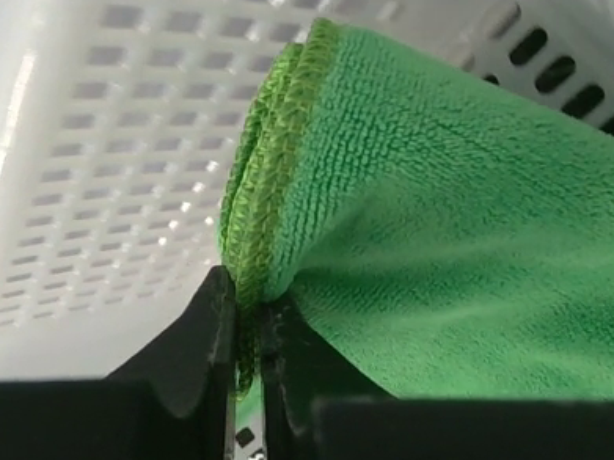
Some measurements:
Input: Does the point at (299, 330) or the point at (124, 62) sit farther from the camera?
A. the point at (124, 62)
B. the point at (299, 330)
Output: A. the point at (124, 62)
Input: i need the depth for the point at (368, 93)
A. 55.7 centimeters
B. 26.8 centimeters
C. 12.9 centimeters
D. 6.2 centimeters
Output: C. 12.9 centimeters
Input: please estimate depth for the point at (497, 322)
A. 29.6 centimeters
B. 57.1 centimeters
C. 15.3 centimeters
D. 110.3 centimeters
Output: C. 15.3 centimeters
